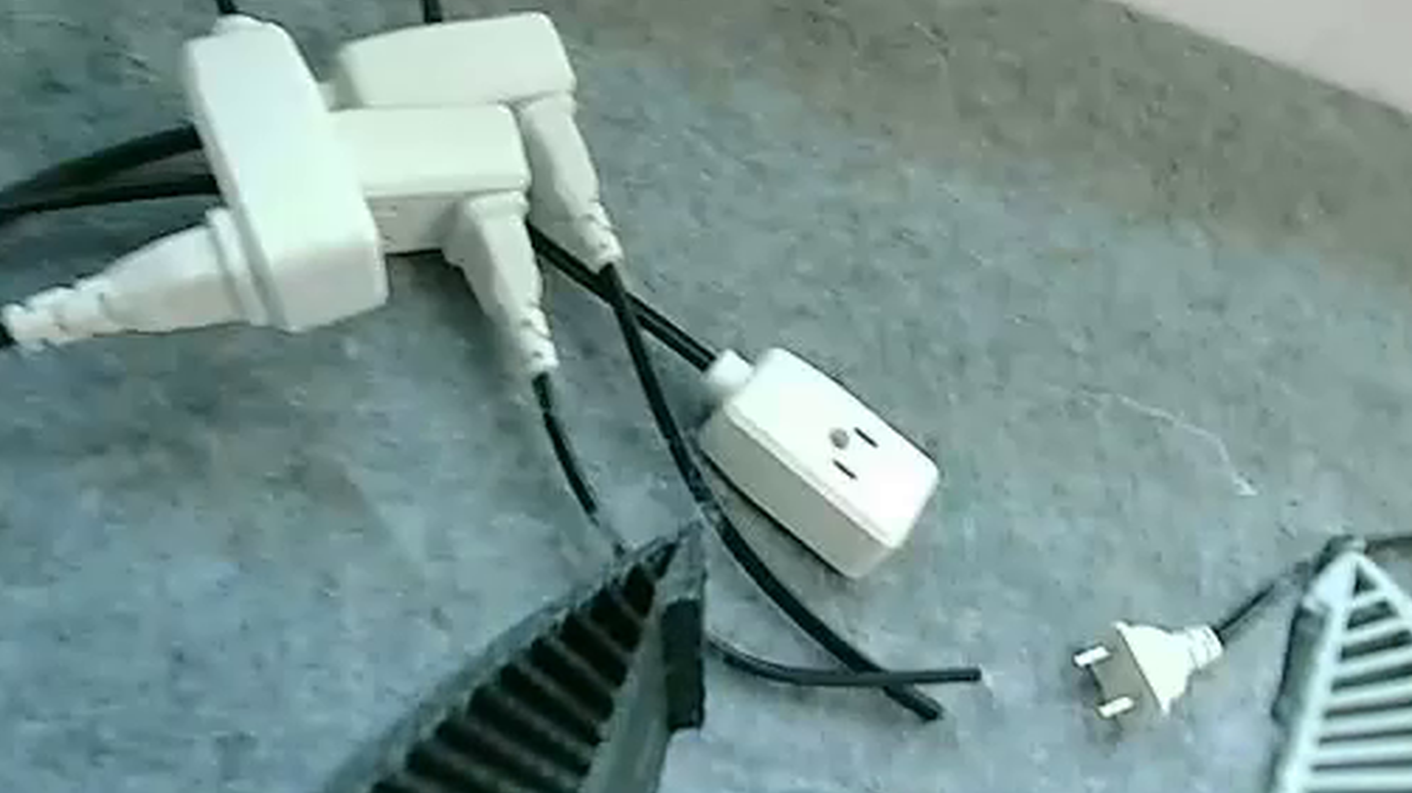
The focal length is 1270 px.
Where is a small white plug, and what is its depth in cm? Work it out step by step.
Pixel: (1146, 665)
Endpoints: (1087, 670), (1202, 670)
Span in pixels = 1202 - 1087 = 115 px
Physical span ≈ 2.9 cm
Depth = focal length * physical span / span in pixels = 1270 * 2.9 / 115 = 32.0 cm
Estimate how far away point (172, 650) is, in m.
0.213
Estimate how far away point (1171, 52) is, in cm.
47.7
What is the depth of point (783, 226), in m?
0.335
